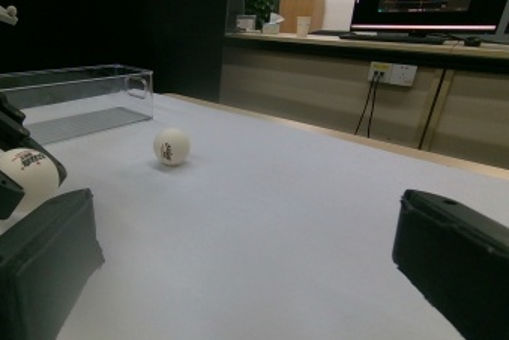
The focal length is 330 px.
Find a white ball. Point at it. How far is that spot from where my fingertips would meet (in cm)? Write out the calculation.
Where the fingertips would meet: pixel (240, 199), depth ~ 11.2 cm
White ball: pixel (171, 145), depth ~ 33.6 cm
Forward = object depth - fingertip depth = 33.6 - 11.2 = 22.4 cm
Right of the fingertips ~ -5.2 cm
Down from the fingertips ~ -4.2 cm
Total distance = sqrt(forward**2 + right**2 + down**2) = sqrt(22.4**2 + (-5.2)**2 + (-4.2)**2) = 23.4 cm
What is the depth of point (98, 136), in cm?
43.8
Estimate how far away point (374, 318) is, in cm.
18.0
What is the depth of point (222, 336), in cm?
16.8
